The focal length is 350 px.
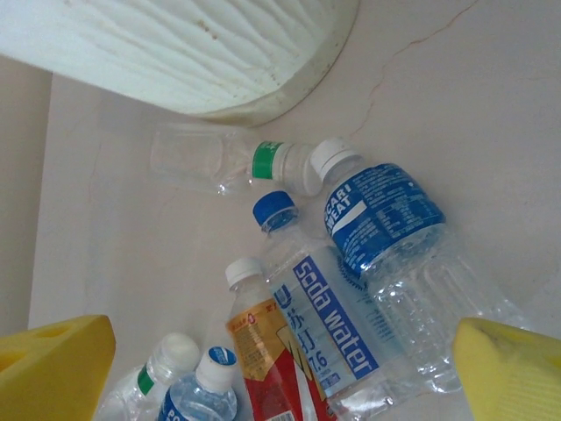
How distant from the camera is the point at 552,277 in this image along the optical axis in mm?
190

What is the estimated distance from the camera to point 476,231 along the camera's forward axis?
0.704 feet

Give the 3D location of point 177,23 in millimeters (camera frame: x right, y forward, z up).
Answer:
(-56, 188, 103)

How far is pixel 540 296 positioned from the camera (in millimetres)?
192

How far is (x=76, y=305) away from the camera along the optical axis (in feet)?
1.633

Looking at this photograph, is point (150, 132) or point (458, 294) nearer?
point (458, 294)

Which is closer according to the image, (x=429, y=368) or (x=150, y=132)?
(x=429, y=368)

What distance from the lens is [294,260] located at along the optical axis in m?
0.225

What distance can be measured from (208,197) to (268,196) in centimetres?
11.7

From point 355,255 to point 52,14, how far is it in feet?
0.637

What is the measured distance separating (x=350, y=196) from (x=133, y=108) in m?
0.382

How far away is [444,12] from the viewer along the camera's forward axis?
0.240 meters

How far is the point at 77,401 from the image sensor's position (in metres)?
0.080

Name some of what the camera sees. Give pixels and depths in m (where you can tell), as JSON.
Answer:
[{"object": "blue label", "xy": [389, 232], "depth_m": 0.184}, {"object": "red-labelled bottle", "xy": [263, 360], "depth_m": 0.228}, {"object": "blue-capped soda water bottle", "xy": [324, 316]}, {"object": "green band", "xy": [266, 160]}]

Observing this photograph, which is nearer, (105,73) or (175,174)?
(105,73)

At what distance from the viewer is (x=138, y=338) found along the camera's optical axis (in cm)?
40.4

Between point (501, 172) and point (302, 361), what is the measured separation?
0.570 ft

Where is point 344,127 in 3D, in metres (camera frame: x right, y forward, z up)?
(0.053, 0.276, 0.066)
